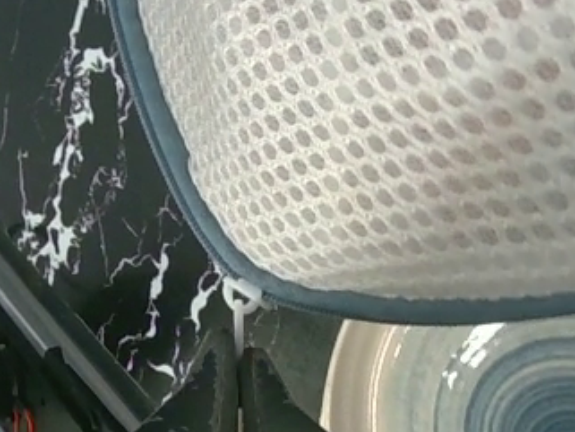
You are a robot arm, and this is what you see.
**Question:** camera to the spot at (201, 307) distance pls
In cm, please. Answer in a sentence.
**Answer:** Relative to the camera, the spot at (201, 307) sits at a depth of 36.0 cm.

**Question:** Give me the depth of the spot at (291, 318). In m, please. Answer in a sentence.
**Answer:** The depth of the spot at (291, 318) is 0.322 m.

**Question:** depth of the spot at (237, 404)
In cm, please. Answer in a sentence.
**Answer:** From the lens, the spot at (237, 404) is about 10.6 cm away.

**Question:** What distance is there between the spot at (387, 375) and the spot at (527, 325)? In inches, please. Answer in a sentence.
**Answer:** In the real scene, the spot at (387, 375) and the spot at (527, 325) are separated by 2.4 in, point to point.

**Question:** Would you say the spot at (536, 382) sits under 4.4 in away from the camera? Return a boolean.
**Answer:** false

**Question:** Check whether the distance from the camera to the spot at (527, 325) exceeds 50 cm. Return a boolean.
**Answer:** false

